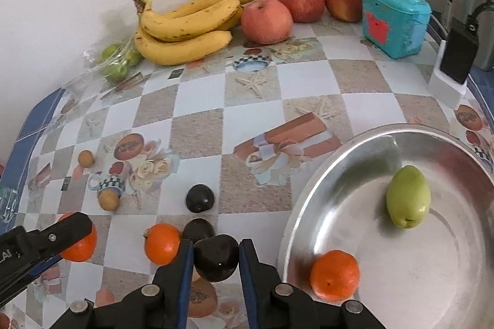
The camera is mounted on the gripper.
Q1. If the orange at <333, 274> is going to bump into the small dark fruit at <200, 196> by moving sideways, it has to move which way in the picture, right or left?
A. left
B. right
A1. A

Q2. If the photo were rotated 90 degrees clockwise, which would be further left: the small dark fruit at <200, 196> or the orange at <333, 274>?
A. the small dark fruit
B. the orange
A2. B

Q3. To crop the orange at <333, 274> out of this picture while leaving the green fruit at <408, 194> in, which edge, left or right, should the crop come from?
A. right
B. left
A3. B

Q4. Suppose the green fruit at <408, 194> and the small dark fruit at <200, 196> switched positions. On which side of the green fruit at <408, 194> would the small dark fruit at <200, 196> then be, right or left?
A. left
B. right
A4. B

